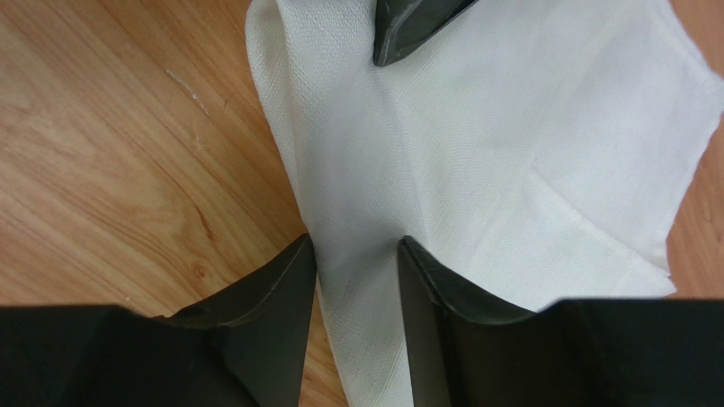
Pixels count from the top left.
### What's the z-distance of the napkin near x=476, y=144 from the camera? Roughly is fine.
Roughly 7in.

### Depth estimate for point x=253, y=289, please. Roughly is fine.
Estimated at 4in.

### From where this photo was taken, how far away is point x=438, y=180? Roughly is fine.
It's 7in away.

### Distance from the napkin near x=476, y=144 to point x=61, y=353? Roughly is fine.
My estimate is 7in.

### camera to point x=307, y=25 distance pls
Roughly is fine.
5in or so.

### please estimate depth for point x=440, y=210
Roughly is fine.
7in, roughly.

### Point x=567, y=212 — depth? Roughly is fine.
Approximately 9in.

